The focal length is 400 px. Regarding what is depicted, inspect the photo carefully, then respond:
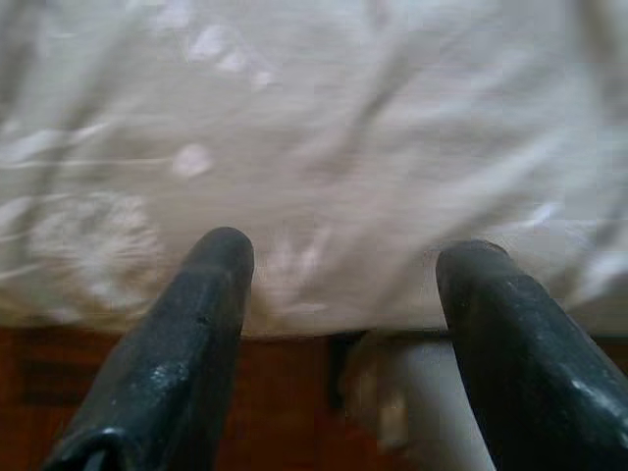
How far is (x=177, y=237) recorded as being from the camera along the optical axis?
23.2 centimetres

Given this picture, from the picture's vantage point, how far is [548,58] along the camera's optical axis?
0.214 metres

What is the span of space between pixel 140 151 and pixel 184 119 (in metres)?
0.032

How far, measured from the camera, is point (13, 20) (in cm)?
23.0

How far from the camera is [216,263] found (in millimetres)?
77

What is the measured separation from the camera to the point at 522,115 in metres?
0.216

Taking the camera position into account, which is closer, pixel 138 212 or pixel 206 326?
pixel 206 326

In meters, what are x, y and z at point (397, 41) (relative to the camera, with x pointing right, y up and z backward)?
(0.047, 0.109, -0.218)

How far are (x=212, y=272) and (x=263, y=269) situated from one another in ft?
0.523

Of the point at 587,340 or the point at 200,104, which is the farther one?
the point at 200,104

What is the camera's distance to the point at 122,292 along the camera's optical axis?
248 mm

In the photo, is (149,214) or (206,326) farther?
(149,214)

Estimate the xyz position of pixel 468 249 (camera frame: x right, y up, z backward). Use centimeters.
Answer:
(3.6, -0.3, -9.1)

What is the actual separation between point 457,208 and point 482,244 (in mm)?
136

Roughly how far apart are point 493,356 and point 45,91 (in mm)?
270

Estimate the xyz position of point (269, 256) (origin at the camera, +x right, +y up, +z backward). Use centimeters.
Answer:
(-2.6, -1.2, -22.9)

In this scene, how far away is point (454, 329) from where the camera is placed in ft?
0.302

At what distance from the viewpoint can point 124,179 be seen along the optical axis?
0.756 ft

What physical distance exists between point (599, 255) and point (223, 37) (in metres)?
0.244

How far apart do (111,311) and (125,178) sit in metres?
0.090

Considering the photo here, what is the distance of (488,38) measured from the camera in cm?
21.6
